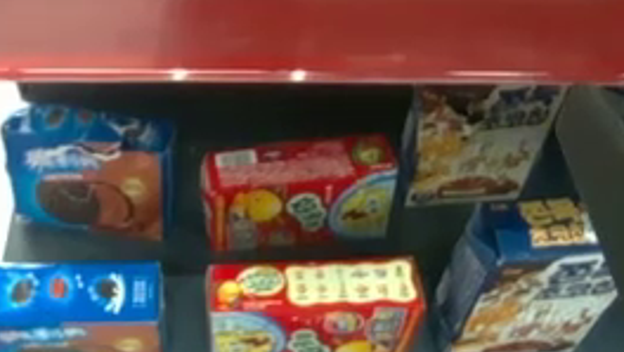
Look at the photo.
**Say the depth of the surface at (325,336). (Unit: millimeters) A rough figure will do. Just the number.**
607

**What's the depth to the surface at (124,119) in millimeters? A rough figure will do. Just the number.**
654

**The surface at (124,119) and the surface at (462,131): distance in millimeters? A rough figure will do. Just the number.**
283

**Which is closer to where the photo was taken from, the surface at (577,237) or the surface at (322,157)?**
surface at (577,237)

**depth of the surface at (462,131)
(Unit: millimeters) A rough figure will do. Just the number.**
662

**From the camera, how far is the surface at (199,12) in millimeters? A rough figure will do. Just the number.**
284

**Does the surface at (369,277) sit beyond the 340 mm mark from the camera?**
Yes

